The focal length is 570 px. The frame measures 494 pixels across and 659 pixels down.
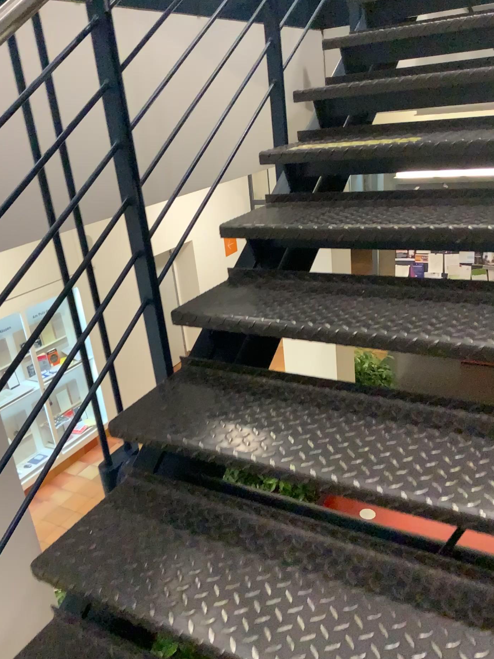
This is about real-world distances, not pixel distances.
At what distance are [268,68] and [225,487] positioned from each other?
1.52m

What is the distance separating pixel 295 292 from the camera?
1.54 metres

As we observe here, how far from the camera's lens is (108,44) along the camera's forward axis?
1.35 meters

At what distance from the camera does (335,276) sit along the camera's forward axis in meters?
1.63

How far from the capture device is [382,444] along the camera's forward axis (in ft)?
3.78

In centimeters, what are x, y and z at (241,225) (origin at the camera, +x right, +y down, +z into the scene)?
(-1, -30, 164)

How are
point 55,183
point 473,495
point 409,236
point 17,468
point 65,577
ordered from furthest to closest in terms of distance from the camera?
point 55,183
point 17,468
point 409,236
point 65,577
point 473,495

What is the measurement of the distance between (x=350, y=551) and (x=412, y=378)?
16.3 inches

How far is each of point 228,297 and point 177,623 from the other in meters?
0.82

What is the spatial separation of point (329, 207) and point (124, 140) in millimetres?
627

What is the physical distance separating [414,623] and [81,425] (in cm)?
109

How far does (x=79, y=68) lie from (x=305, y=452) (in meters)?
2.15

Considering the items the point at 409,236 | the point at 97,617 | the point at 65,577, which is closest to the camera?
the point at 65,577

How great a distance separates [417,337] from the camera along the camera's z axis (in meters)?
1.22

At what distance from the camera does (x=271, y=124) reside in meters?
2.12

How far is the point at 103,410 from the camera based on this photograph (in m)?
1.51

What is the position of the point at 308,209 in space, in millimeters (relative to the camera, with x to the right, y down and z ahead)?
(183, -356, 1682)

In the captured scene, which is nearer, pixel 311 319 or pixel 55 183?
pixel 311 319

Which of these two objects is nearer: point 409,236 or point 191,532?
point 191,532

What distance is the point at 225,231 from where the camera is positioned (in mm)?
1659

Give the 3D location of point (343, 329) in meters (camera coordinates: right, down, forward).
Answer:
(0.22, 0.00, 1.30)

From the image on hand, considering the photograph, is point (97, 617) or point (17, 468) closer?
point (97, 617)

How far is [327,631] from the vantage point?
3.18ft
